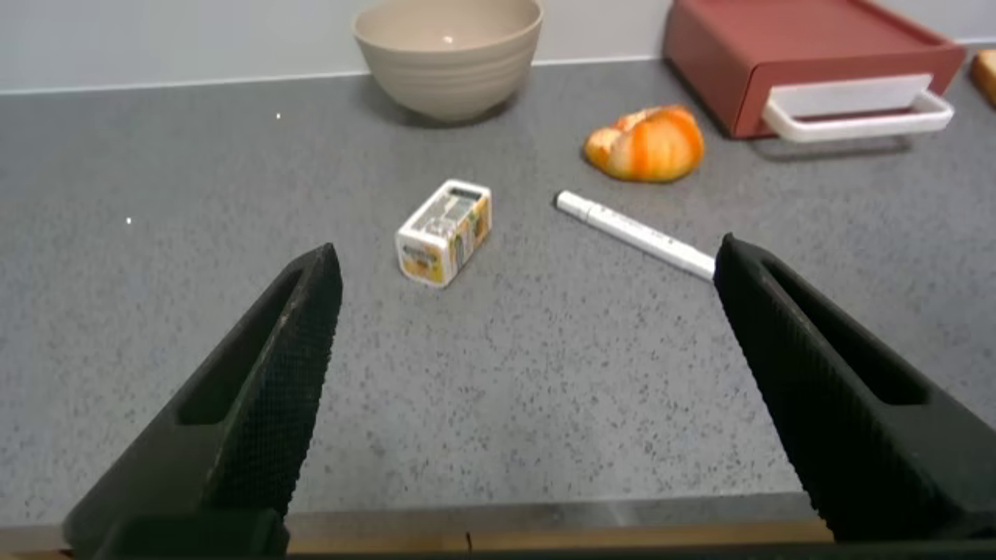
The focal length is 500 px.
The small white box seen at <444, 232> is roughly 2 inches across.
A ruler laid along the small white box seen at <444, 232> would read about 3 inches.
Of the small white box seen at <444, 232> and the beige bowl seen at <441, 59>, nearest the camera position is the small white box.
